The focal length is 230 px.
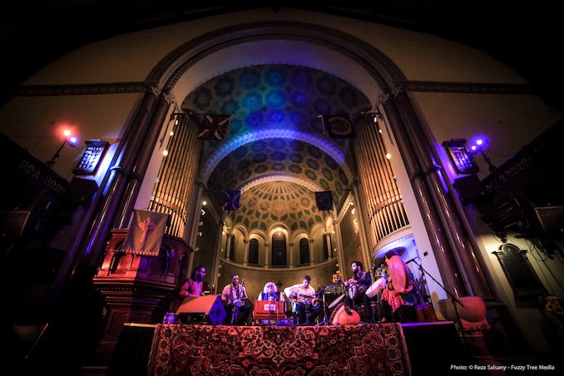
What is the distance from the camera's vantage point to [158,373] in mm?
2854

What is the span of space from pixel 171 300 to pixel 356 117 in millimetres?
11697

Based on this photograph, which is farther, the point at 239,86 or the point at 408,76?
the point at 239,86

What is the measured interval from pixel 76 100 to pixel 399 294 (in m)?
10.7

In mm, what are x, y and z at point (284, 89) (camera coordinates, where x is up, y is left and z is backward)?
(5360, -158, -12508)

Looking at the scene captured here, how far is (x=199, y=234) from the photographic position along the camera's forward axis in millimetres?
12281

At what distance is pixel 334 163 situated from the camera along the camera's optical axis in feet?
49.3

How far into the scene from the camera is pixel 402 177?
6.84m

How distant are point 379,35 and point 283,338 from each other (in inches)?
438

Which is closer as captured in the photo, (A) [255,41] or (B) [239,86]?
(A) [255,41]

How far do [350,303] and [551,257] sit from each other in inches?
172

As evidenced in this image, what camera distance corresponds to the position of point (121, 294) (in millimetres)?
3717

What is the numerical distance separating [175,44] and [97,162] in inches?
235

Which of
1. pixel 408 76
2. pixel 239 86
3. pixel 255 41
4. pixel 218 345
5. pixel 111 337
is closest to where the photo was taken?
pixel 218 345

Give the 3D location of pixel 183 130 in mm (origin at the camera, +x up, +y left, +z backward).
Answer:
(2822, 4811, -11227)

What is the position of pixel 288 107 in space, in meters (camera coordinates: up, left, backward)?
(4.65, -0.36, -13.34)

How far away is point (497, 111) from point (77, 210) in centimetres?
1162

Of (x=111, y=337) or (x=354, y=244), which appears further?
(x=354, y=244)

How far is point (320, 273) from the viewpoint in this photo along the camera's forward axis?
63.4 feet

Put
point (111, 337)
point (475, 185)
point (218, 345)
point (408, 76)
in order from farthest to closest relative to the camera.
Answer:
point (408, 76) → point (475, 185) → point (111, 337) → point (218, 345)

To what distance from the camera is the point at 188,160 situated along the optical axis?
37.8ft

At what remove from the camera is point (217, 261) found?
1425 centimetres

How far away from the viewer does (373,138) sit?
11.1 meters
